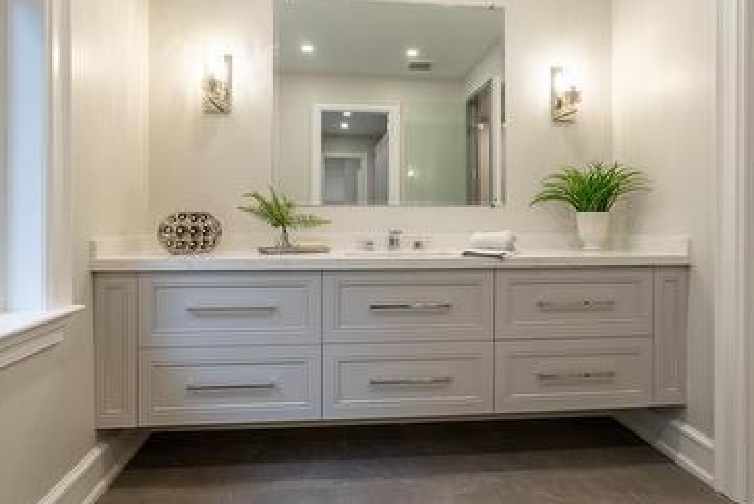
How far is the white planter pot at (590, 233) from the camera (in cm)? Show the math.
Edge pixels: (593, 211), (593, 250)
Real span ≈ 18.7 cm
Apparent span = 250 − 211 = 39 px
Focal length ≈ 480 px
Depth = focal length × real span ÷ apparent span = 480 × 18.7 ÷ 39 = 230.2 cm
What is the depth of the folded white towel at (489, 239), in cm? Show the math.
Edge pixels: (469, 238), (515, 241)
Real span ≈ 19.8 cm
Apparent span = √((515 − 469)² + (241 − 238)²) = 46 px
Depth = focal length × real span ÷ apparent span = 480 × 19.8 ÷ 46 = 206.6 cm
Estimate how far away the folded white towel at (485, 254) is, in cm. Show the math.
Edge pixels: (461, 251), (509, 255)
Real span ≈ 19.5 cm
Apparent span = √((509 − 461)² + (255 − 251)²) = 48 px
Depth = focal length × real span ÷ apparent span = 480 × 19.5 ÷ 48 = 195.0 cm
